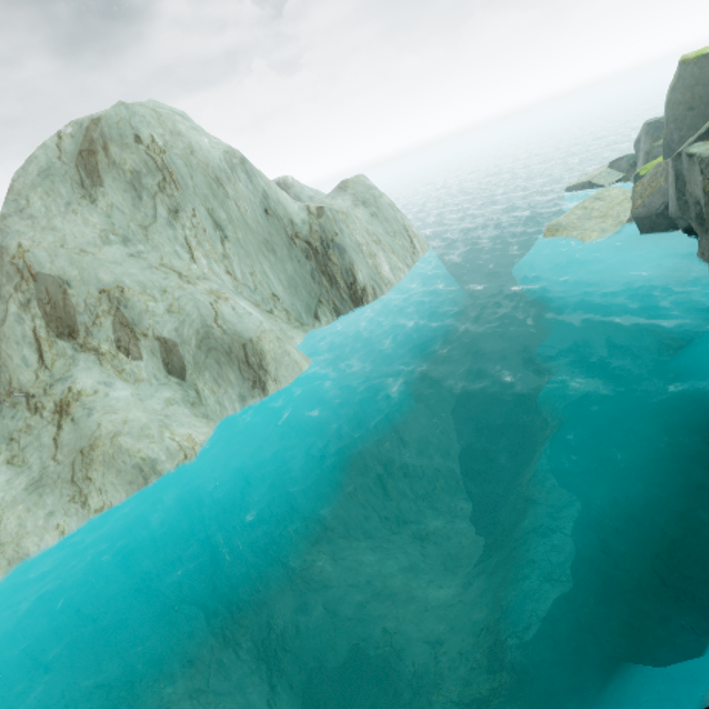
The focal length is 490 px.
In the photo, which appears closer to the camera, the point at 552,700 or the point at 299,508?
the point at 552,700

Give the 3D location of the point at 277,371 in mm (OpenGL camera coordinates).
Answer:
(-3282, -766, -21291)

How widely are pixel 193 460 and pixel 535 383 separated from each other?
1667cm

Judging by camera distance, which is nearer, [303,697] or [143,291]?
[303,697]

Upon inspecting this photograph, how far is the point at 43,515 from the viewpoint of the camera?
16.0 m

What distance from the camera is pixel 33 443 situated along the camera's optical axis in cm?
1785

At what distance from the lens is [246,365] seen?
69.0 ft

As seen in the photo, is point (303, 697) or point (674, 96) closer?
point (303, 697)

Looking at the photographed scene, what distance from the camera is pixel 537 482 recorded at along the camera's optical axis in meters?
16.6

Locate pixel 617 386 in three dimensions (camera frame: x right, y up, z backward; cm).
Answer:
(1061, -132, -1948)

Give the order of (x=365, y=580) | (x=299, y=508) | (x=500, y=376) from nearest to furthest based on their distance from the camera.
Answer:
(x=365, y=580), (x=299, y=508), (x=500, y=376)

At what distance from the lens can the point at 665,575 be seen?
11664mm

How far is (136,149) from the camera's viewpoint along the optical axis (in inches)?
966

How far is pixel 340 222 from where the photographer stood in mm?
28683

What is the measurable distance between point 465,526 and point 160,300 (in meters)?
16.6

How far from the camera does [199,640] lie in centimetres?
1540

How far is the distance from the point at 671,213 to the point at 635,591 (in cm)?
1550

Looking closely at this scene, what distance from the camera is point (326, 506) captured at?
63.4 feet

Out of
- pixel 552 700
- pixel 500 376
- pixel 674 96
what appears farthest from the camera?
pixel 500 376

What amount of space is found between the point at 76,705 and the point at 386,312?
21866 mm

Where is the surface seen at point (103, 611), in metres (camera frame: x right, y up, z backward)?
(-7.75, -7.98, -15.12)

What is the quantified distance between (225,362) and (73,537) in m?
8.33

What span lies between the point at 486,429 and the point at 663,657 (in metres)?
18.3
